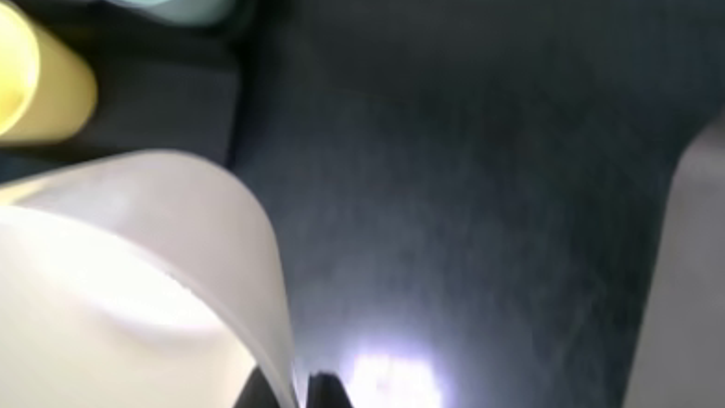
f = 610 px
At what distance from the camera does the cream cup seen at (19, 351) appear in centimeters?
12.4 centimeters
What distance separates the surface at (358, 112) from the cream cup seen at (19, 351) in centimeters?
26.7 centimeters
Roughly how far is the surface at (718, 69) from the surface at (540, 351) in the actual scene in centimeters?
18.4 centimeters
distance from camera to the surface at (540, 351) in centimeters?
36.3 centimeters
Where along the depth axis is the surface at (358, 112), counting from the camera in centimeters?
36.6 centimeters
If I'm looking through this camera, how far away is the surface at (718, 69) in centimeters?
35.5 centimeters
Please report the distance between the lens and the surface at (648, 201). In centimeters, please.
35.7 centimeters
